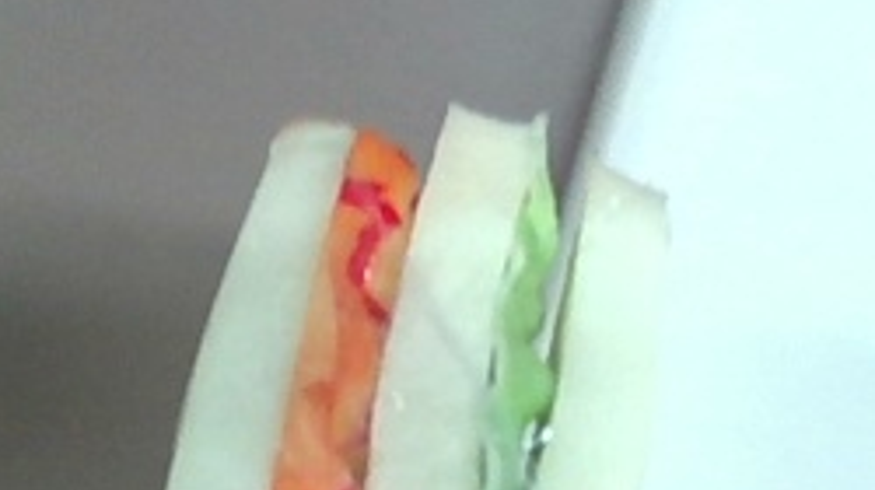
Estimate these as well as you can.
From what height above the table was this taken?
35.4 cm
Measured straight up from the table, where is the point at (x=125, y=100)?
0.0 cm
